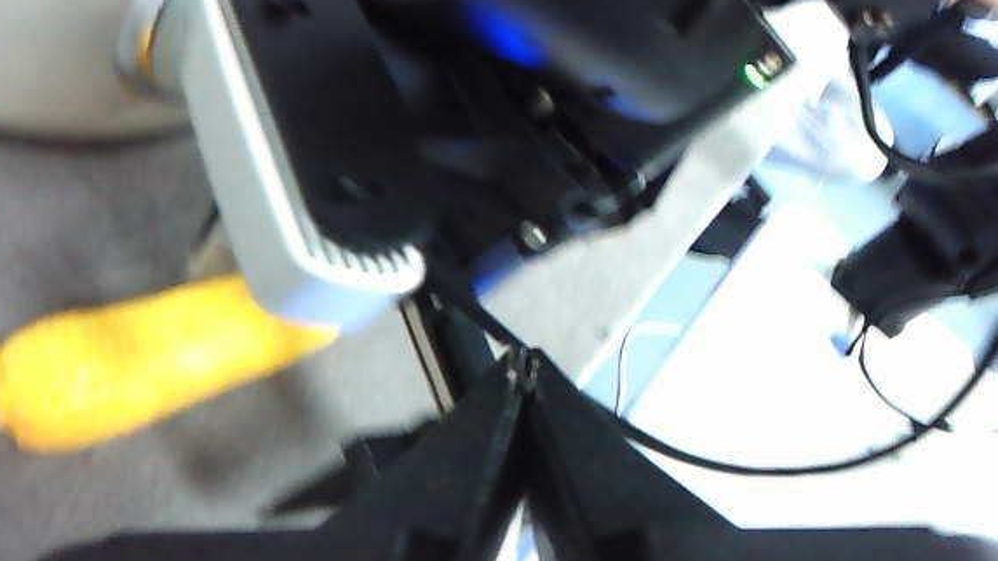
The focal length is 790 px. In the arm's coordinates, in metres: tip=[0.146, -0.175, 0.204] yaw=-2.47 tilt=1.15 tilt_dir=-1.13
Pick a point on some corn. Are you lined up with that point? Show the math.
Corn: pixel (129, 361)
Spot straight below the gripper: below the picture
Offset right in the picture ≈ -0.065 m
Offset up in the picture ≈ 0.081 m
Picture right, in the arm's axes = (cos(yaw), sin(yaw)) = (cos(-2.47), sin(-2.47)) = (-0.783, -0.622)
Picture up, in the arm's axes = (-sin(yaw), cos(yaw)) = (0.622, -0.783)
Move = offset right × picture right + offset up × picture up = -0.065 × (-0.783, -0.622) + 0.081 × (0.622, -0.783) = (0.101, -0.023) m
Target = tip + move = (0.146, -0.175) + (0.101, -0.023) = (0.247, -0.198) m
Length of the move = √(0.101² + (-0.023)²) = 0.104 m
Lined up (within 0.02 m)? 0.104 ≥ 0.02, so no
